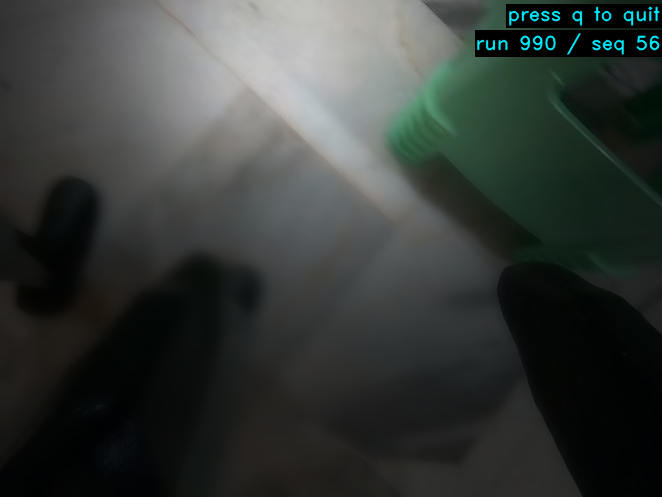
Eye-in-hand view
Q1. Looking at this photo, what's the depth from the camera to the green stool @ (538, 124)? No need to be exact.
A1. 38 centimeters

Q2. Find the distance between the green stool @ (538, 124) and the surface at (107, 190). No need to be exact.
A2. 56 centimeters

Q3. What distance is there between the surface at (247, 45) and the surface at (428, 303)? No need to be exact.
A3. 48 centimeters

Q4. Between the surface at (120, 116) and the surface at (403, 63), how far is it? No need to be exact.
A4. 43 centimeters

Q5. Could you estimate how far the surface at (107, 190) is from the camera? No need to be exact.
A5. 60 centimeters

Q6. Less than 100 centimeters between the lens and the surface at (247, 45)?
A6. yes

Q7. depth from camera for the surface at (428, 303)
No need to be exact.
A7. 66 centimeters

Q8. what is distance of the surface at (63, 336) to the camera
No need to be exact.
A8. 60 centimeters

